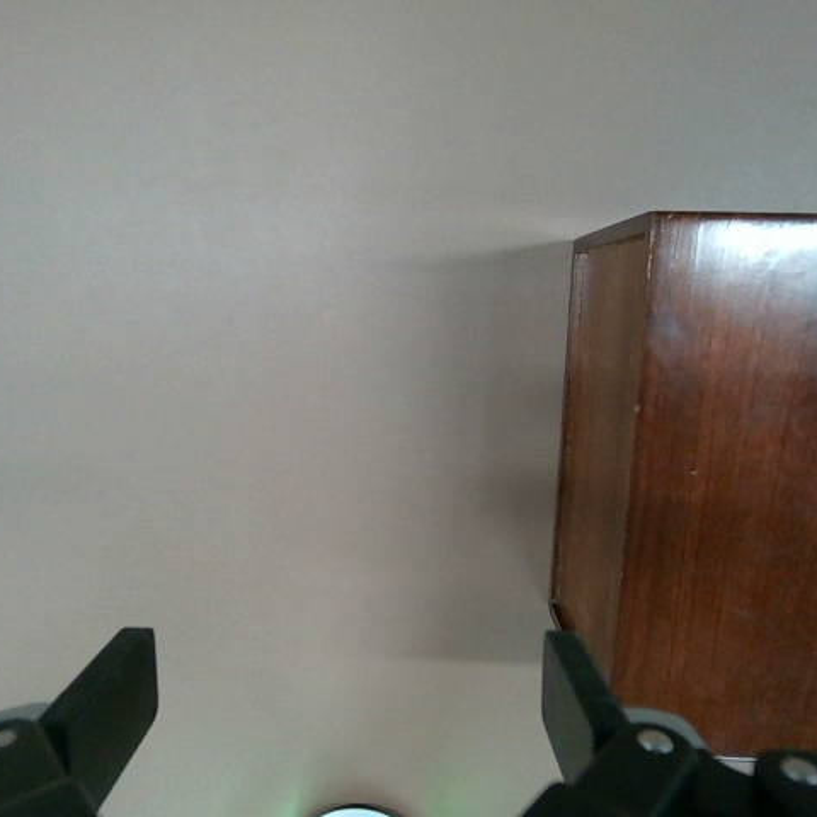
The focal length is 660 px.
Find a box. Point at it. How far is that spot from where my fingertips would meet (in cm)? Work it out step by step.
Where the fingertips would meet: pixel (348, 665), depth ≈ 16.4 cm
Box: pixel (759, 475), depth ≈ 39.3 cm
Forward = object depth − fingertip depth = 39.3 − 16.4 = 22.9 cm
Right of the fingertips ≈ 23.2 cm
Down from the fingertips ≈ -2.6 cm
Straight-line distance = √(forward² + right² + down²) = √(22.9² + 23.2² + (-2.6)²) = 32.7 cm
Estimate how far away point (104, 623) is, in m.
0.667
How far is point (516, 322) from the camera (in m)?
0.591
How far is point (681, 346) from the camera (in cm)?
38.2
